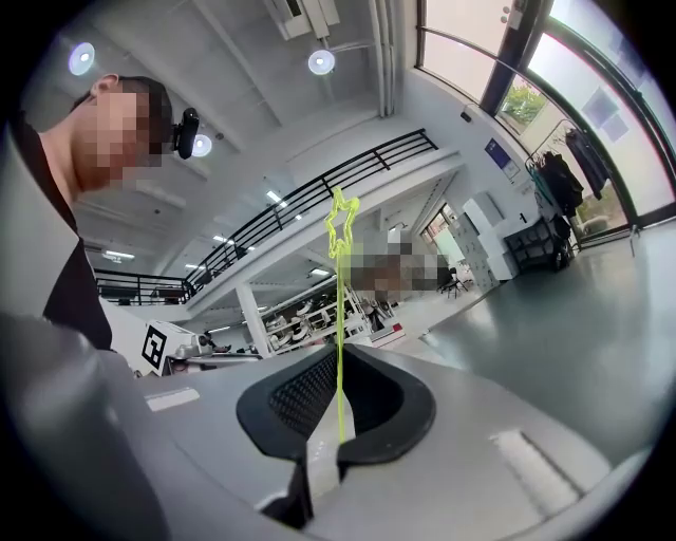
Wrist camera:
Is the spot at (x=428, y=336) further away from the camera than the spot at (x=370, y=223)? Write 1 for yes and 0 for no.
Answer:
0
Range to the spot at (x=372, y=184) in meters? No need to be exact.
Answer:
It's roughly 2.7 m from the lens.
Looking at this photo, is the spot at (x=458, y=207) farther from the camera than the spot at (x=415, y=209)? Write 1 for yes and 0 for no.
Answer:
0
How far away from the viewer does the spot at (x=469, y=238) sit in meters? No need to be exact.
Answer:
Maybe 2.9 m.
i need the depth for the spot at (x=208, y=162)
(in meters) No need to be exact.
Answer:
Its depth is about 3.5 m.
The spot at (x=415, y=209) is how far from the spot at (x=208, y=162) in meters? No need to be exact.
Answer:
Estimated: 6.6 m.
